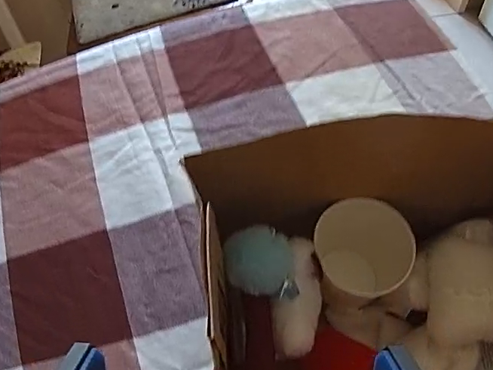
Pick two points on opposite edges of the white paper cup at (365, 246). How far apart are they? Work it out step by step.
Real size ≈ 7.1 cm
Edges: (349, 199), (383, 295)
Size in pixels = √((383 - 349)² + (295 - 199)²) = 102 px
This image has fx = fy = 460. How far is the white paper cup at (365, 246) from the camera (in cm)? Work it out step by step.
Depth = focal length · real size / size in pixels = 460 · 7.1 / 102 = 32.0 cm
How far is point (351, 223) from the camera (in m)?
0.31
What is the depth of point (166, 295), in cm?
37.4
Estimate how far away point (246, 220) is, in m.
0.30
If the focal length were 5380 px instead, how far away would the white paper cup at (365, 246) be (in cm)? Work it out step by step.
Depth = focal length · real size / size in pixels = 5380 · 7.1 / 102 = 374.5 cm
